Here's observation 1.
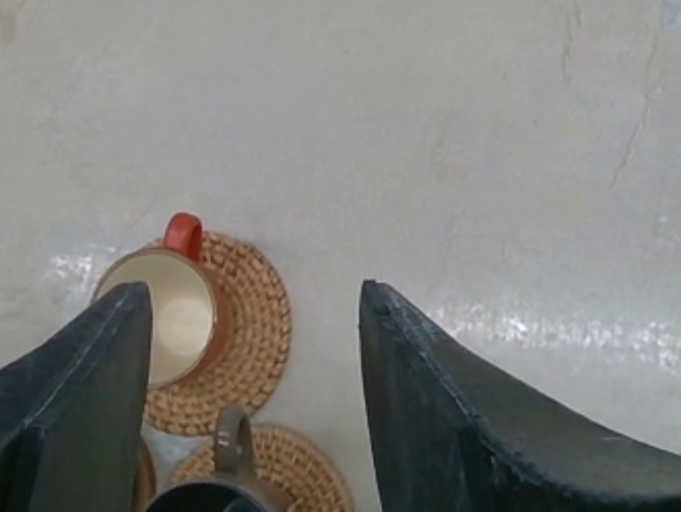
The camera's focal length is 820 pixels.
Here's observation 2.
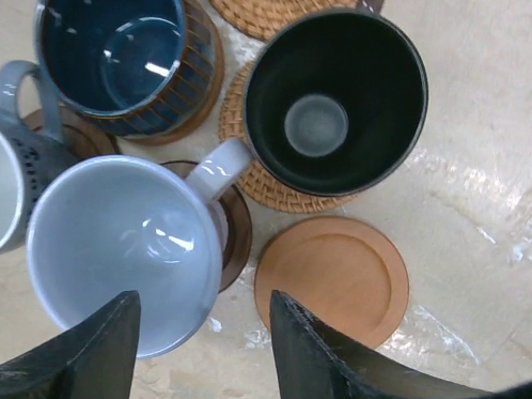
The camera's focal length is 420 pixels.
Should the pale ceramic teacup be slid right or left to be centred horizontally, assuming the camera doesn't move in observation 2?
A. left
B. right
B
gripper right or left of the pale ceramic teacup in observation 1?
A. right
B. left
A
